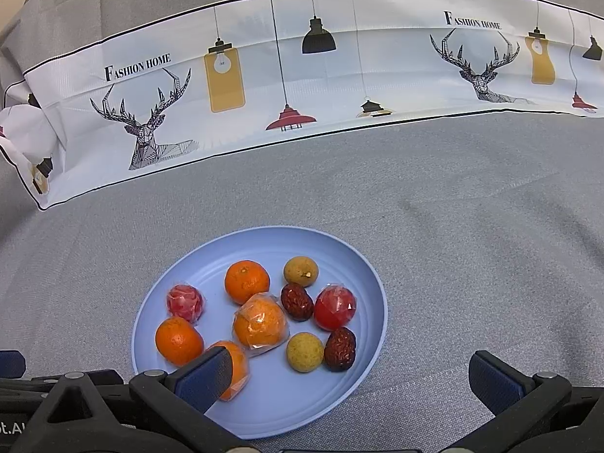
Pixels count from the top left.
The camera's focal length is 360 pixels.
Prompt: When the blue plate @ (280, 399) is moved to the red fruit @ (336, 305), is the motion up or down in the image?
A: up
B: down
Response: A

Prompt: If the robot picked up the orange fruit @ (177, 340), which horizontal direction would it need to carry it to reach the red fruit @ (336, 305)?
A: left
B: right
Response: B

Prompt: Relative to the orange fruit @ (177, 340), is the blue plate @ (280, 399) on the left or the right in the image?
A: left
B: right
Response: B

